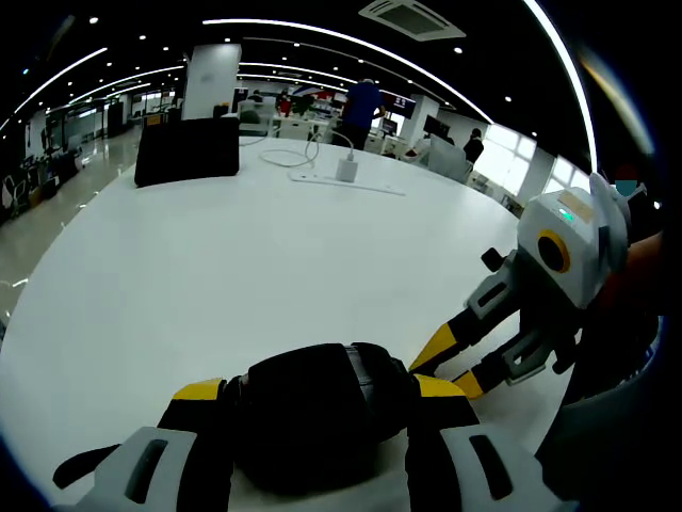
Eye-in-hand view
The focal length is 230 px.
> distance camera the black tape measure case seen at <314, 420>
[mm] No need to be exact. Digits only.
58
> distance camera point <343, 244>
[mm] No need to be exact. Digits only.
291
> distance camera point <400, 225>
[mm] No need to be exact. Digits only.
385
> distance camera point <259, 91>
[mm] No need to be exact. Digits only.
4303
> distance camera point <423, 340>
[mm] No need to be exact. Digits only.
196
